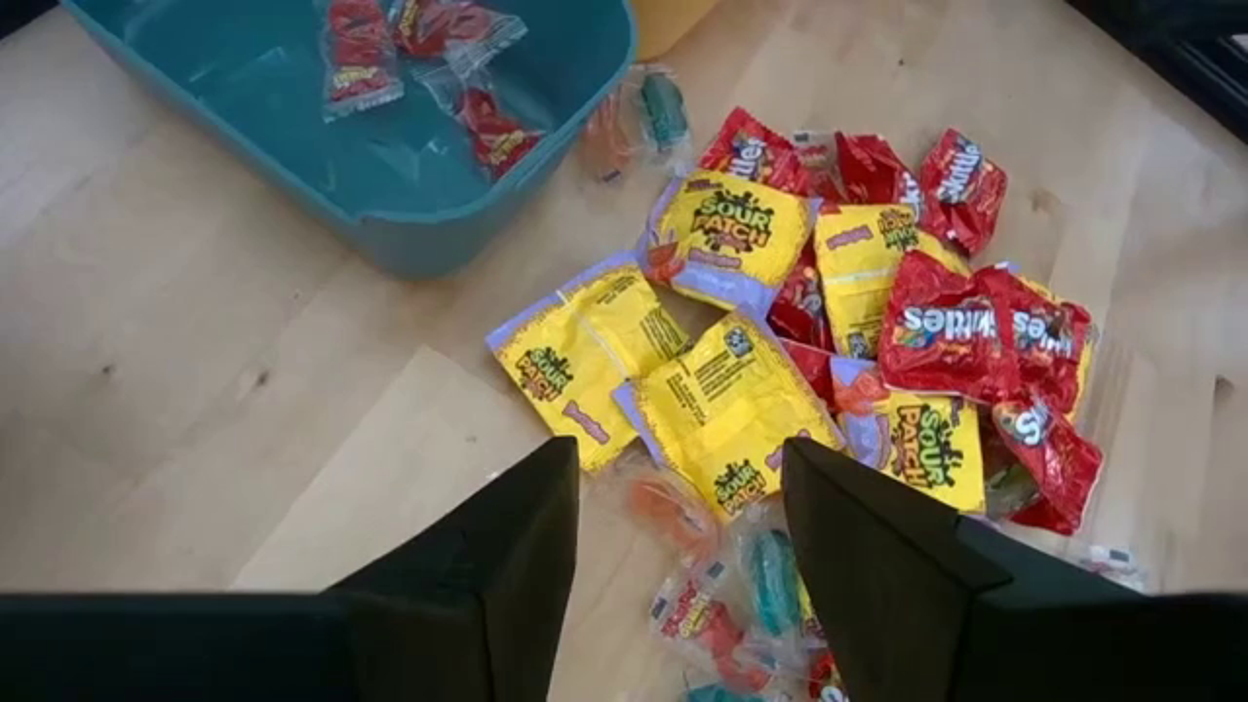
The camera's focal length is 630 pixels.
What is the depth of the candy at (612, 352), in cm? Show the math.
Actual size ≈ 7.4 cm
Opposite edges: (536, 407), (667, 315)
Size in pixels = √((667 - 536)² + (407 - 315)²) = 160 px
Distance from the camera = focal length · actual size / size in pixels = 630 · 7.4 / 160 = 29.1 cm
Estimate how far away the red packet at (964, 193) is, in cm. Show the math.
Actual size ≈ 5.7 cm
Opposite edges: (920, 166), (997, 213)
Size in pixels = √((997 - 920)² + (213 - 166)²) = 90 px
Distance from the camera = focal length · actual size / size in pixels = 630 · 5.7 / 90 = 39.9 cm
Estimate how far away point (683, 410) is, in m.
0.276
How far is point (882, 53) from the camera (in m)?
0.420
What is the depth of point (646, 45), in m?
0.332
